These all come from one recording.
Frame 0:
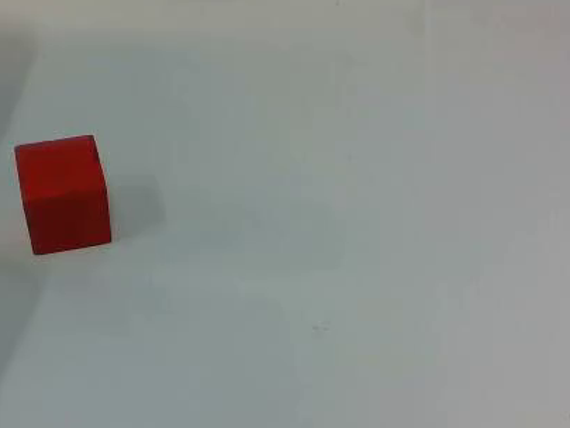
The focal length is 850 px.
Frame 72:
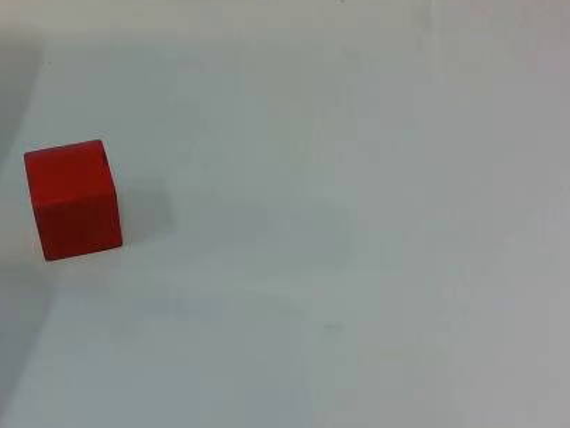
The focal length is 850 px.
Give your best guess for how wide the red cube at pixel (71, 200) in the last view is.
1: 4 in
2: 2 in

2

